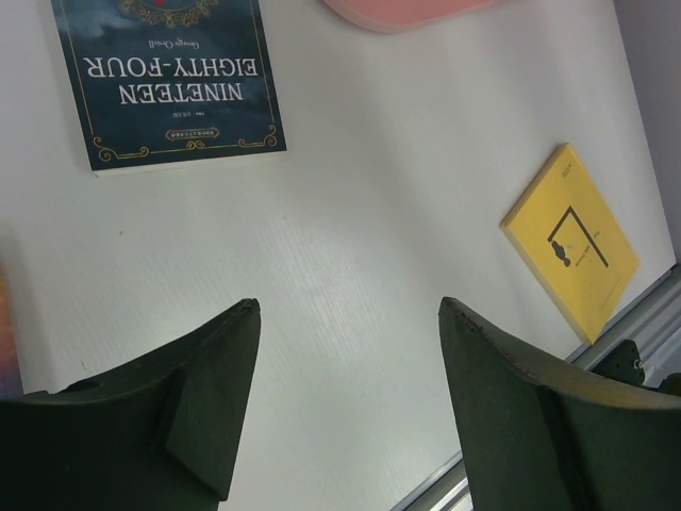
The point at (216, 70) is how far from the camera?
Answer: 13 in
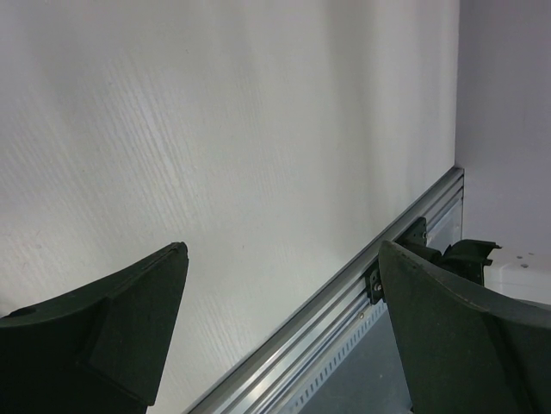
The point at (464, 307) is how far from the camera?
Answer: 3 in
